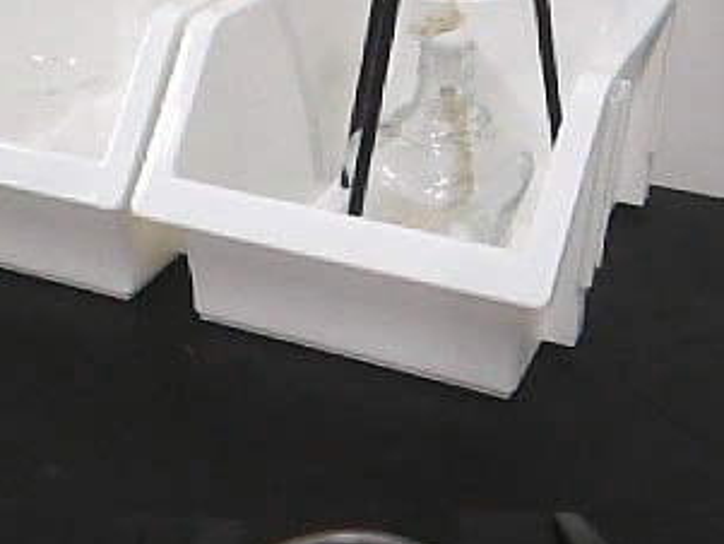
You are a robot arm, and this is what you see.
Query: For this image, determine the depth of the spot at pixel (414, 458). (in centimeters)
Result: roughly 39.0cm
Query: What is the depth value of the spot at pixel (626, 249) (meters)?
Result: roughly 0.529m
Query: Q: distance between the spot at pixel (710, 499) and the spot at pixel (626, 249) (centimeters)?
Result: roughly 17.1cm
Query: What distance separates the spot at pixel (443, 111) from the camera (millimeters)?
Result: roughly 474mm
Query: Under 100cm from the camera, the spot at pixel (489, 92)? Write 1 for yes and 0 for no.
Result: 1
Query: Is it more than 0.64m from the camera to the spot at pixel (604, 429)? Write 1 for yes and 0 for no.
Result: 0
